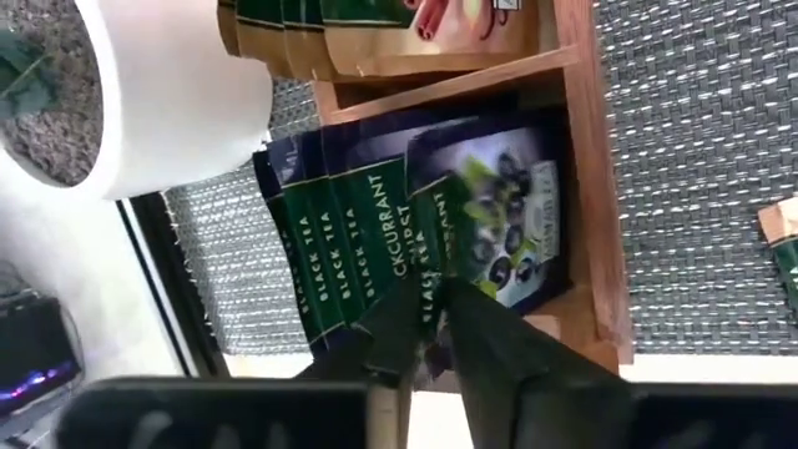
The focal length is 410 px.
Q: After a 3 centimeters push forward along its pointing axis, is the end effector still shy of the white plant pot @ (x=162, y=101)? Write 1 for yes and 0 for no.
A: 1
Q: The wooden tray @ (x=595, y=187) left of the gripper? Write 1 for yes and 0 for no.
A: 0
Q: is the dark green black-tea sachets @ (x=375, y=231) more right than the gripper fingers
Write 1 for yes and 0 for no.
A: 0
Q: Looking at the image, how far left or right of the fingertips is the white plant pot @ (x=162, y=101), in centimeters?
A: Laterally, the white plant pot @ (x=162, y=101) lies away from the gripper tips by 9 centimeters left.
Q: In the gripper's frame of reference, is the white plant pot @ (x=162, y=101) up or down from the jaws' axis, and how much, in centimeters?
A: The up/down offset of the white plant pot @ (x=162, y=101) from the tool axis, in the gripper frame, is 5 centimeters up.
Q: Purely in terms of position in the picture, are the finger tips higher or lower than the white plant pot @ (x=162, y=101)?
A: In the picture, the finger tips appear lower than the white plant pot @ (x=162, y=101).
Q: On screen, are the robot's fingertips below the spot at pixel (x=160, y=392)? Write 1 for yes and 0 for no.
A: 0.
